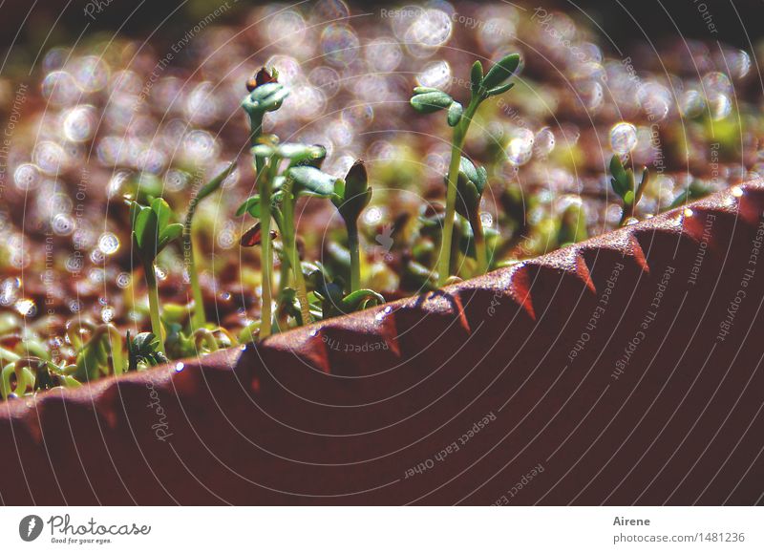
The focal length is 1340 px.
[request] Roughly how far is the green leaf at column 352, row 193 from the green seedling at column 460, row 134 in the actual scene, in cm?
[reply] 1.6 centimetres
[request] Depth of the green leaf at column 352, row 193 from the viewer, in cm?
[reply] 17.1 centimetres
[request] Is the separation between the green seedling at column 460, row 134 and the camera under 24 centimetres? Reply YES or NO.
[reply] YES
